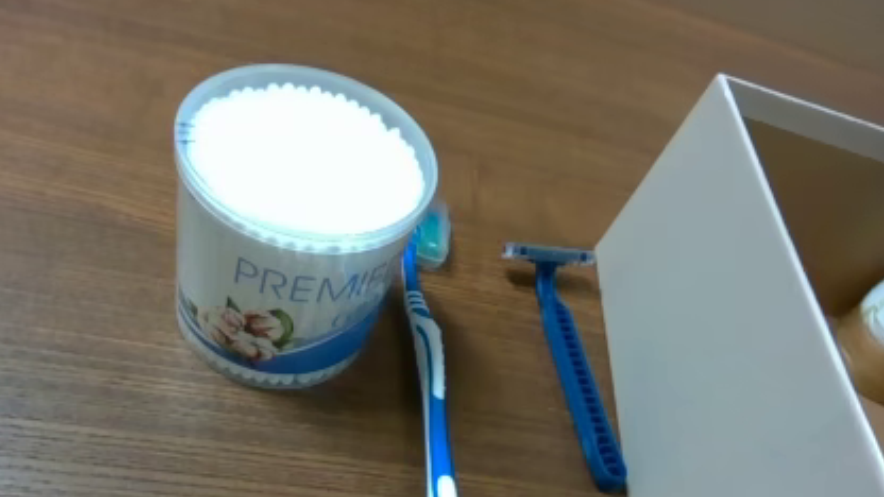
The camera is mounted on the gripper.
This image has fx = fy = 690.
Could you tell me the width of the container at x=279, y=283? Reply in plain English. Maybe 7.1 cm.
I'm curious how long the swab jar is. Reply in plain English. Around 10.8 cm, longest side.
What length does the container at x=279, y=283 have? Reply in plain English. close to 10.8 cm
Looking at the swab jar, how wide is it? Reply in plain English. roughly 7.1 cm
